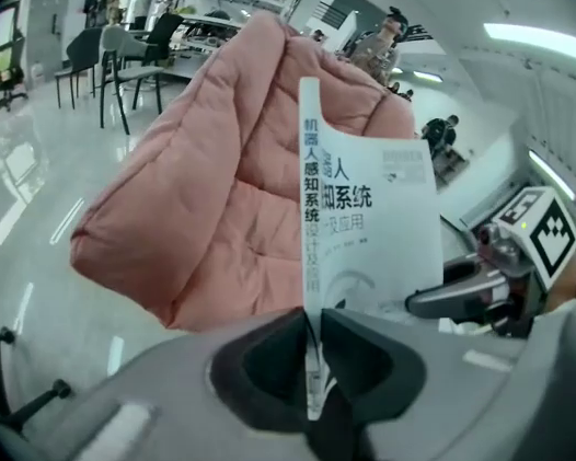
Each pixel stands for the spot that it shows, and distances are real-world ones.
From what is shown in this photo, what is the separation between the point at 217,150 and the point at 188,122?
0.075 metres

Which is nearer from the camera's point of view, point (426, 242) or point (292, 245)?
point (426, 242)

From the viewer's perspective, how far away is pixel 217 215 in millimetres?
310

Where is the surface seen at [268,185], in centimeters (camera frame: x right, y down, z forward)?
(-5.5, -12.7, 46.0)

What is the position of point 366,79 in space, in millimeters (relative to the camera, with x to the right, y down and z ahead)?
(243, -498, 388)

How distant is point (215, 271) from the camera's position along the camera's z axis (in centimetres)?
29.7

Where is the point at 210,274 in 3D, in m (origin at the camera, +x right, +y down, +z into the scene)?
(-0.144, 0.081, 0.291)

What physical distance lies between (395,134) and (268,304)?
2.090ft

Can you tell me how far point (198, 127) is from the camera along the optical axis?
0.814 ft

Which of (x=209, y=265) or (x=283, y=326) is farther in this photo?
(x=209, y=265)

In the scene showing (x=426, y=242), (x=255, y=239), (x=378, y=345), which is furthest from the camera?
(x=255, y=239)

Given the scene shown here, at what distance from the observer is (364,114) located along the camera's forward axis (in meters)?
0.449

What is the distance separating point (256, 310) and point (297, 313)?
25.5 centimetres

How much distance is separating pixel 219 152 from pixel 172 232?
174 millimetres

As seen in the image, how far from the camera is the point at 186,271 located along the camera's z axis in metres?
0.260

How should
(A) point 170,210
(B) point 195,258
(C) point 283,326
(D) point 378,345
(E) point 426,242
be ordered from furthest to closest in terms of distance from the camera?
(B) point 195,258 → (A) point 170,210 → (E) point 426,242 → (C) point 283,326 → (D) point 378,345

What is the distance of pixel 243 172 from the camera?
0.424m

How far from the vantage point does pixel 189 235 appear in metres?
0.261

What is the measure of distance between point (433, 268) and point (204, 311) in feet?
1.150

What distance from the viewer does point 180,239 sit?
9.68 inches

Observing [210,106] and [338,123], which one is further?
[338,123]

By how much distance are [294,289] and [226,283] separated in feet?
0.502

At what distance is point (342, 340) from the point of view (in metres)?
0.082
